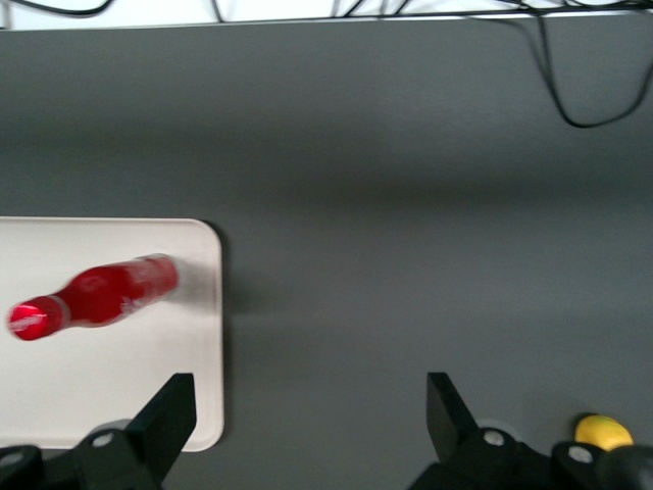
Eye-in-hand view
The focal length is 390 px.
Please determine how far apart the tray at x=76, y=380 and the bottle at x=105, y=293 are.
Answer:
~0.205 metres
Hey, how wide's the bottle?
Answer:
I'd estimate 0.046 metres.
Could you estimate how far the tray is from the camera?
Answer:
Its depth is about 0.445 metres.
